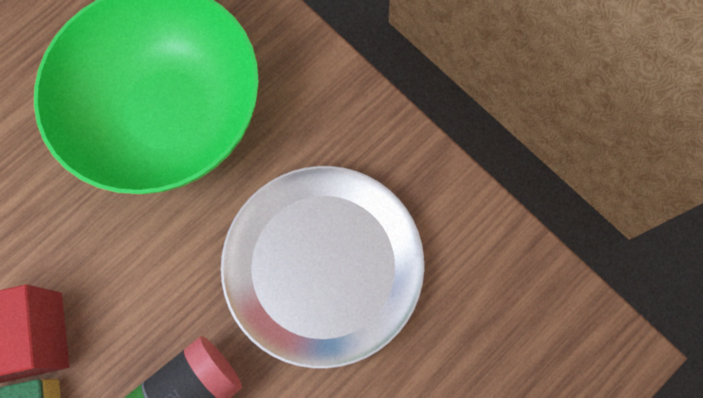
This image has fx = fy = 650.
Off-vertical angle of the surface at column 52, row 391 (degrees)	0
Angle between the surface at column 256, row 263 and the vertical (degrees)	90
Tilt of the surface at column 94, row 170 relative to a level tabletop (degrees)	59
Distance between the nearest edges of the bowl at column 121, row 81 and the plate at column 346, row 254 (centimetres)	3.8
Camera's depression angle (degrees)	75
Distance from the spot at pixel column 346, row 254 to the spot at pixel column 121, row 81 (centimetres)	25.1
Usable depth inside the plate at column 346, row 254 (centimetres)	1.2
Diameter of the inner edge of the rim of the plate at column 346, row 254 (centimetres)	15.8
